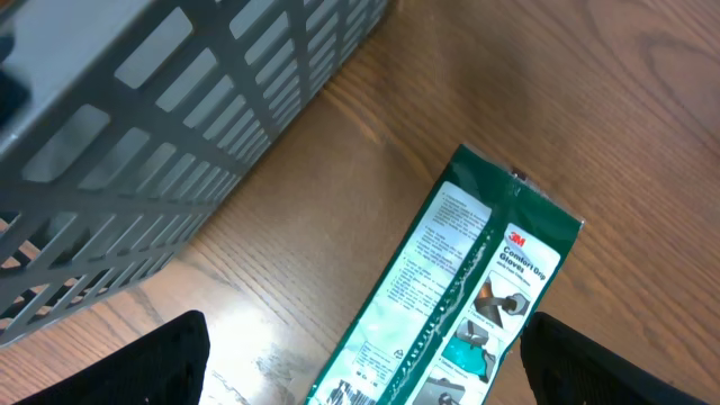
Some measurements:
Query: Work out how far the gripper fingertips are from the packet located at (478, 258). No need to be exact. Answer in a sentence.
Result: Distance from the claw tips to the packet located at (478, 258) is estimated at 26 cm.
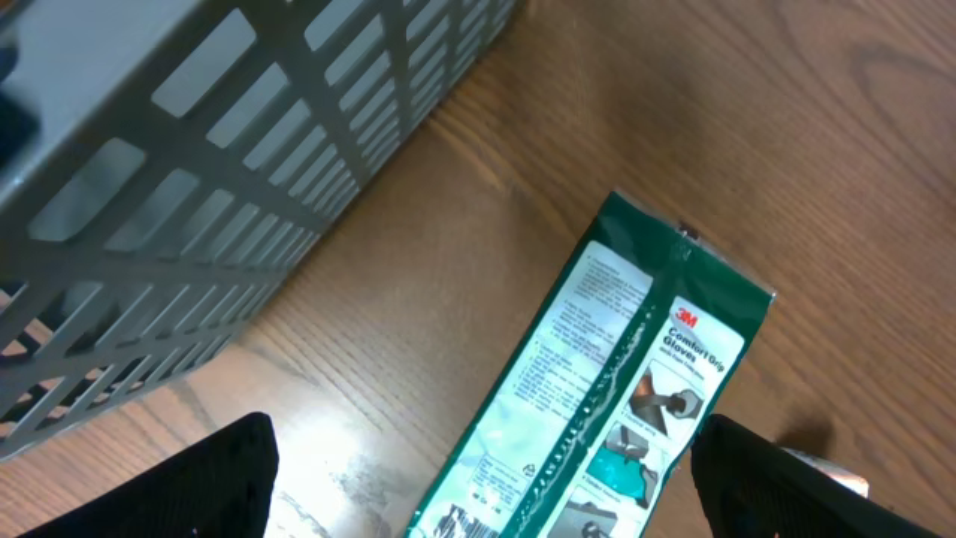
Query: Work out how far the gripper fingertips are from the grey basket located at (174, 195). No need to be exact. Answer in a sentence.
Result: Distance from the claw tips to the grey basket located at (174, 195) is estimated at 10 cm.
